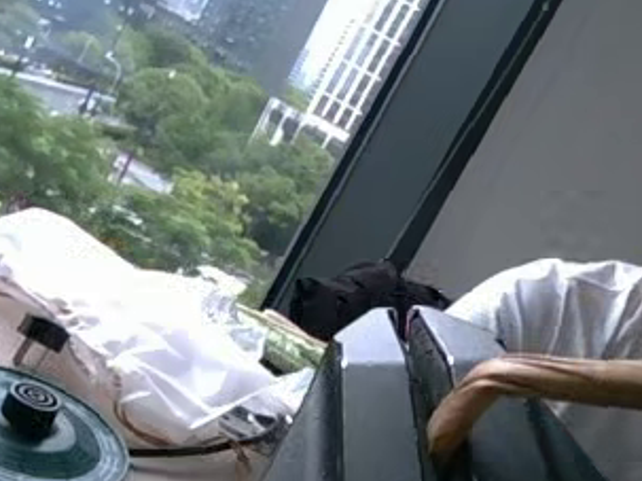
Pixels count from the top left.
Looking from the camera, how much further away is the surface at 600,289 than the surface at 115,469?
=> That's about 0.425 meters.
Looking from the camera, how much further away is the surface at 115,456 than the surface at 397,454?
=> That's about 0.387 meters.
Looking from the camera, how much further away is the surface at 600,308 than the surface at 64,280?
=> That's about 0.280 meters.
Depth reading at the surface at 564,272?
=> That's 0.881 meters.
